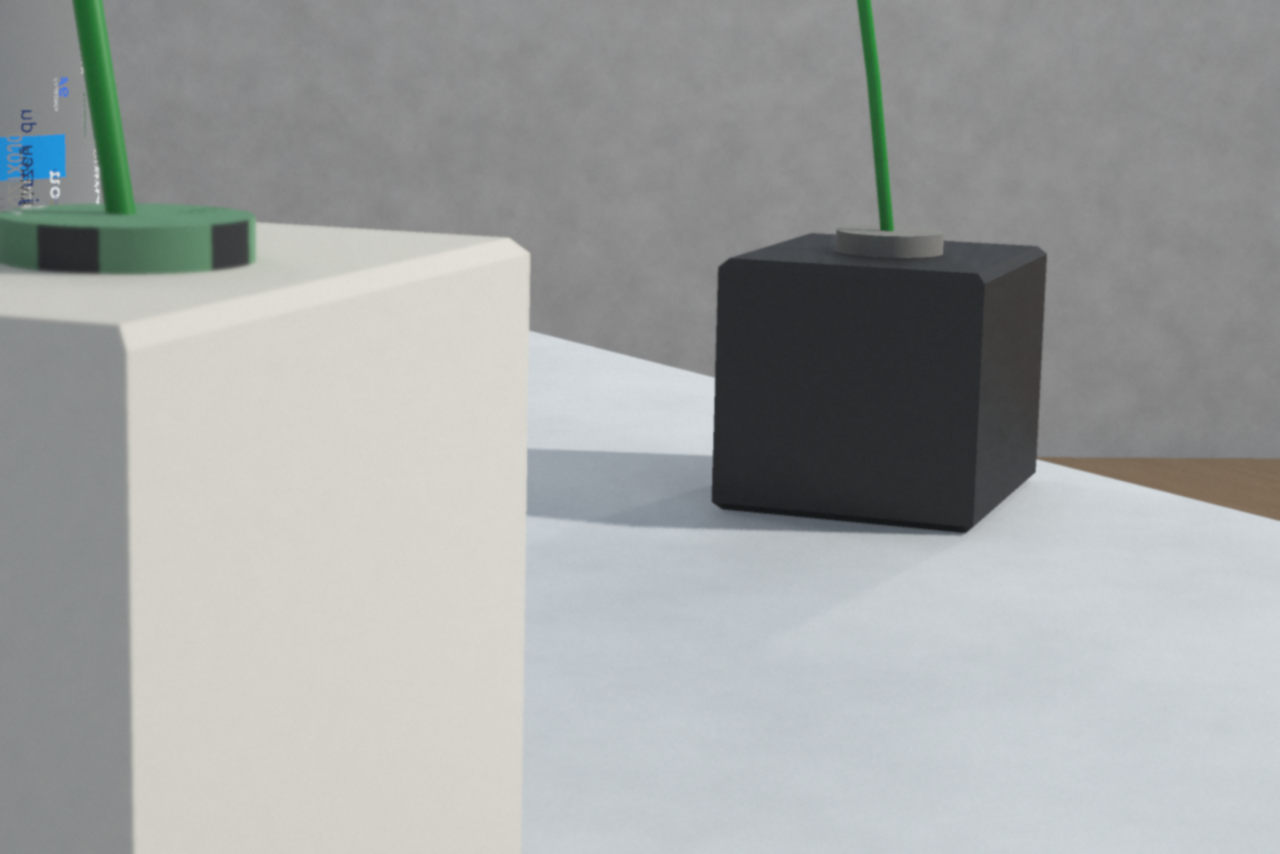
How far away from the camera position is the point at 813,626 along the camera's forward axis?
0.477m

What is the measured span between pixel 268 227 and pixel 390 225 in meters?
3.887

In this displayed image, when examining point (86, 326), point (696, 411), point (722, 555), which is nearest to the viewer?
point (86, 326)

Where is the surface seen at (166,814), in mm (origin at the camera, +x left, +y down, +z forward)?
(45, 37, 236)

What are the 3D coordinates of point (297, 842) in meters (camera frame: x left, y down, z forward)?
(0.036, 0.044, 0.262)

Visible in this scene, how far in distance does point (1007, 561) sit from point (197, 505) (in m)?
0.322

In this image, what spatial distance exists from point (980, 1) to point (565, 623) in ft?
12.584

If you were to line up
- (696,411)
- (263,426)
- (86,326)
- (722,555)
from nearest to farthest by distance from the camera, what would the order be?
(86,326) → (263,426) → (722,555) → (696,411)

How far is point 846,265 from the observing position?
56.1cm

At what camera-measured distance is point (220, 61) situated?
13.445ft

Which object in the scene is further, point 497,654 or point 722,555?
point 722,555

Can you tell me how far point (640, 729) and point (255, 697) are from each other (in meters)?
0.164

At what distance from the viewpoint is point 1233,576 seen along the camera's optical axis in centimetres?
52.6

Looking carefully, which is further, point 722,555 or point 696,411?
point 696,411

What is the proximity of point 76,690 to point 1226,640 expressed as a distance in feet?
0.963

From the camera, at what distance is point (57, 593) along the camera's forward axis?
230mm

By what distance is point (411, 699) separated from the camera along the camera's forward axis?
28.7 centimetres

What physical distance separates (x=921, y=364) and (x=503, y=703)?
0.857ft

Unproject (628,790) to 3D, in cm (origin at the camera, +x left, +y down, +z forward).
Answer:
(0.2, 5.5, 37.8)

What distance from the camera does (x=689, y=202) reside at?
4.208 m

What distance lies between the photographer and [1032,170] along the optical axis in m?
4.250

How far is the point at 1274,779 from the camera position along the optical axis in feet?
1.282

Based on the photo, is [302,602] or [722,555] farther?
[722,555]
